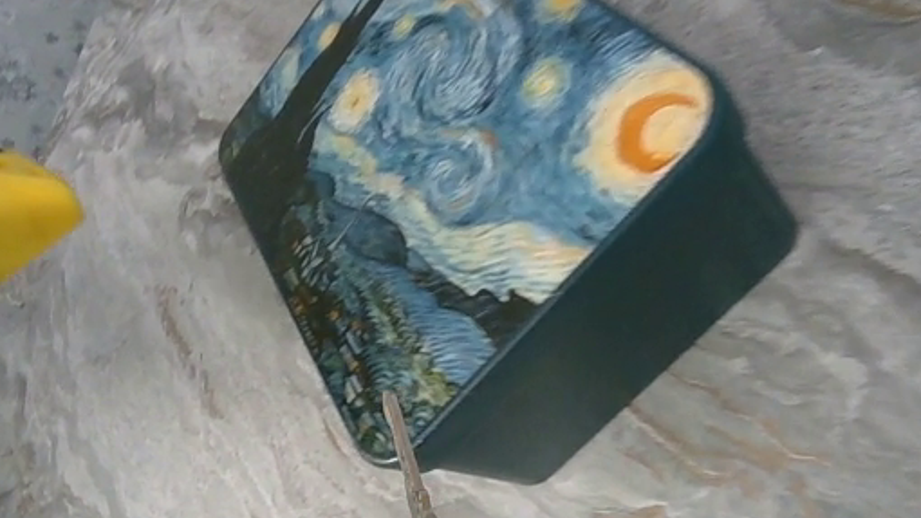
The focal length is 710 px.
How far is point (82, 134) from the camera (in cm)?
60.0
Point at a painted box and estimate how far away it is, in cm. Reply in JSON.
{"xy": [508, 203], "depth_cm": 18.2}
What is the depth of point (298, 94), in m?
0.259
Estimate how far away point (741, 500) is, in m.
0.196
